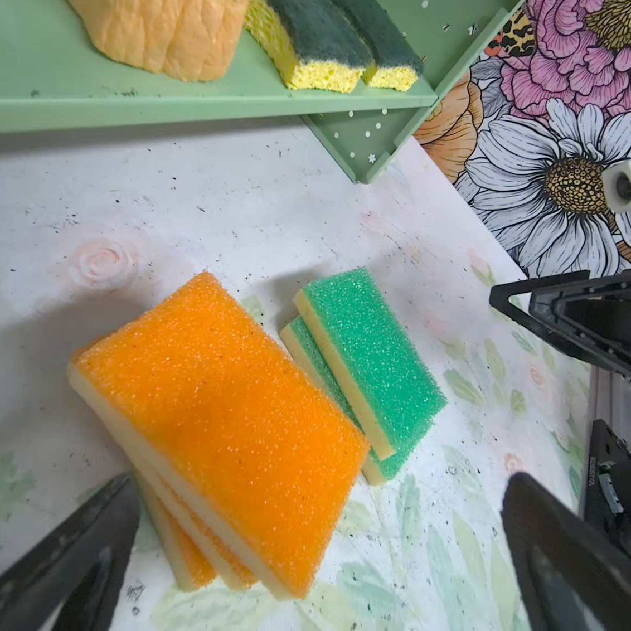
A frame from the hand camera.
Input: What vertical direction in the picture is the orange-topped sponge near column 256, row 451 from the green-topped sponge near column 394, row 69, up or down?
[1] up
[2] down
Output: [2] down
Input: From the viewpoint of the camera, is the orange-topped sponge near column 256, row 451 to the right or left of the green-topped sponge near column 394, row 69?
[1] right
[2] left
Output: [2] left
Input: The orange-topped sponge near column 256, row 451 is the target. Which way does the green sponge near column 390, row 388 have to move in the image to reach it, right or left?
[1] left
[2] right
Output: [1] left
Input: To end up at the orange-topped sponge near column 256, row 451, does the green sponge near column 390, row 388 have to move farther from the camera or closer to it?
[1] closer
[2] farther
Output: [1] closer
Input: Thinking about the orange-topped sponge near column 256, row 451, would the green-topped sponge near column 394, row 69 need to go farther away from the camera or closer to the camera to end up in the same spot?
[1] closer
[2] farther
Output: [1] closer
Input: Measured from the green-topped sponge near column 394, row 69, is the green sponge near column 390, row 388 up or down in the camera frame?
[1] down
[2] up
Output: [1] down
